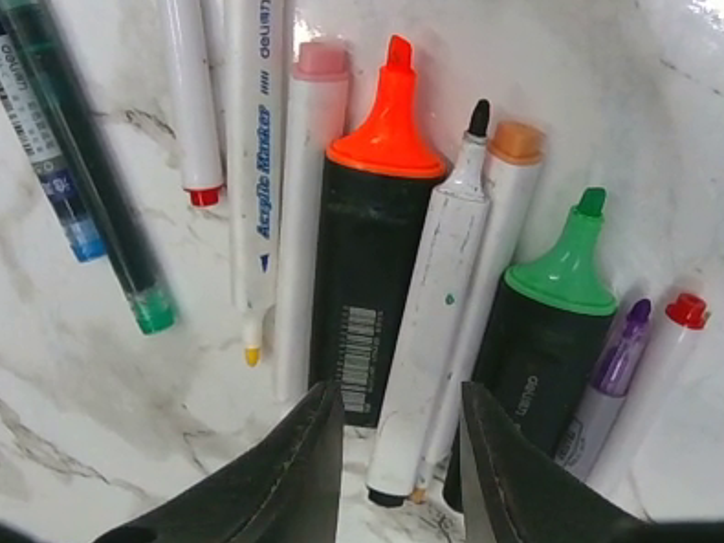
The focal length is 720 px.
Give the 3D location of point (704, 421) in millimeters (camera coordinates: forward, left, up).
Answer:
(179, -90, -39)

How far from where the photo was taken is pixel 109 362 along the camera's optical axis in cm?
22.3

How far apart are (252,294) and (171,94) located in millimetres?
52

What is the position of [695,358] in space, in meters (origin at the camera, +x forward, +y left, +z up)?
(0.174, -0.084, -0.022)

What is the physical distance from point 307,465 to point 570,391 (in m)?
0.09

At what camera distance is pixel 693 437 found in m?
0.18

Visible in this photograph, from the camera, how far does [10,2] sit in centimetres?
17.5

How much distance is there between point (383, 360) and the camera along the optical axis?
0.602 feet

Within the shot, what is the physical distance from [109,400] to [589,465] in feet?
0.48

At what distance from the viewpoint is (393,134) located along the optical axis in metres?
0.16

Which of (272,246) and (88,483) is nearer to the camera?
(272,246)

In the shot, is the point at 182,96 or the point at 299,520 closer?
the point at 299,520

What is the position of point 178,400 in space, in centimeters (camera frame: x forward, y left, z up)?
(22.2, 5.5, -3.9)

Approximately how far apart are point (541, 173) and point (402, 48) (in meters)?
0.04

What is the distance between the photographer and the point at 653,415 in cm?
18.1

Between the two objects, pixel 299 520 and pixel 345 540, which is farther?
pixel 345 540

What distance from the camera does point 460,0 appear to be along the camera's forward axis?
15.6 centimetres

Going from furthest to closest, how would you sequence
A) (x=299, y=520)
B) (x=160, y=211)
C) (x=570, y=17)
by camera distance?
(x=160, y=211) → (x=570, y=17) → (x=299, y=520)

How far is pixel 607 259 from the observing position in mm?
169

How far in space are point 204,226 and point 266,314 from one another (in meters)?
0.03

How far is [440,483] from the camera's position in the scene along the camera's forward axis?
21.0 cm

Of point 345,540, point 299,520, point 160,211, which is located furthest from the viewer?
point 345,540

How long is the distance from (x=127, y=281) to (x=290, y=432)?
101mm
